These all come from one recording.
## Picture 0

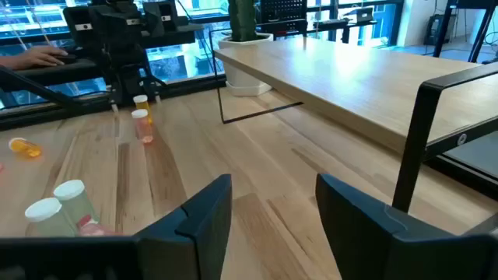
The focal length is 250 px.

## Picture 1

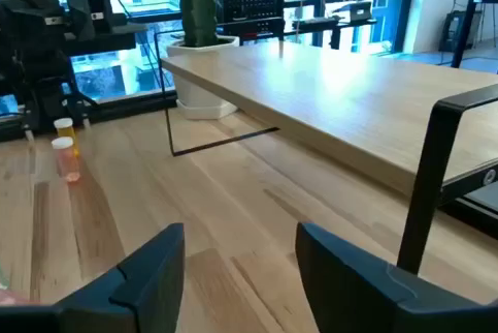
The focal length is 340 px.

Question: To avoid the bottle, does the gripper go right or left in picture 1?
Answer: right

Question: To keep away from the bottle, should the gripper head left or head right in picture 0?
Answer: right

